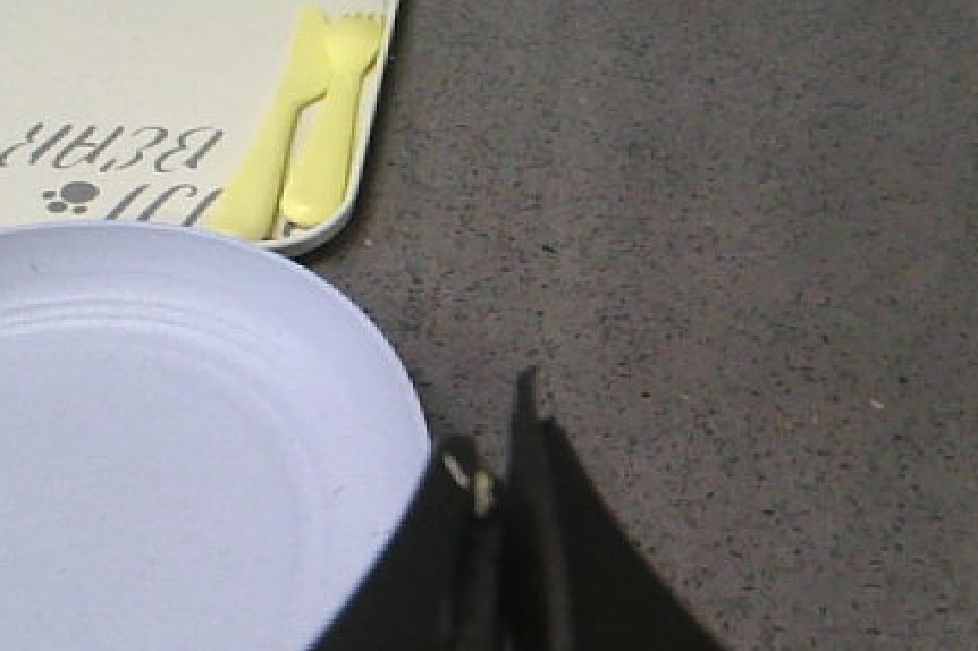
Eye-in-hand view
the plate at x=87, y=466 side relative to gripper (left/right):
left
distance camera to the tray at x=30, y=62 (centimeters):
49
the tray at x=30, y=62 horizontal offset from tool tip (centimeters):
20 left
